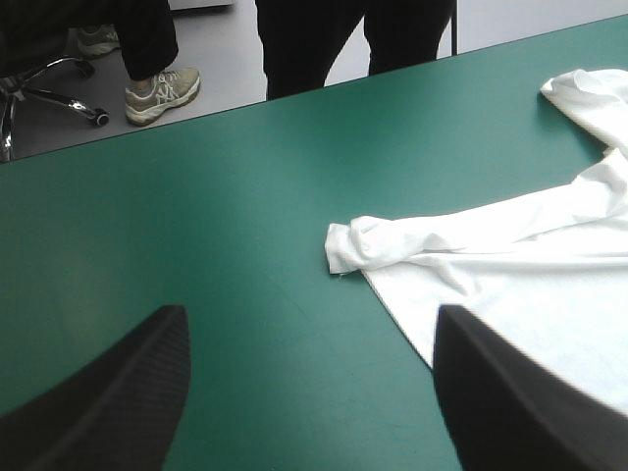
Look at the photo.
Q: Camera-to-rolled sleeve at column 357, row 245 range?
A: That's 51.4 cm.
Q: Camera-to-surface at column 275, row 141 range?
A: That's 61.0 cm.
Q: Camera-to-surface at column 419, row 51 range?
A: That's 99.4 cm.
